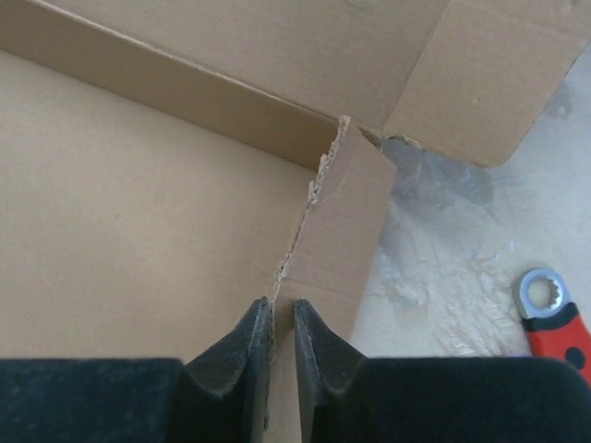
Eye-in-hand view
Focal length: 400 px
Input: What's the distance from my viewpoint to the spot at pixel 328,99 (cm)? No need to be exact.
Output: It's about 18 centimeters away.
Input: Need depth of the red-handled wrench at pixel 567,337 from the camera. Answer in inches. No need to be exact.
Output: About 9 inches from the camera.
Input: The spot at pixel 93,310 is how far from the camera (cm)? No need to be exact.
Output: Approximately 22 centimeters.
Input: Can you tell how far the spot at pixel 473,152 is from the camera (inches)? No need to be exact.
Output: The depth is 7 inches.
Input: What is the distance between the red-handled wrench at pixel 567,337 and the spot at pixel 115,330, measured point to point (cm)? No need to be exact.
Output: Around 26 centimeters, point to point.
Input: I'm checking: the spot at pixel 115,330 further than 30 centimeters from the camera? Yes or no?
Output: No.
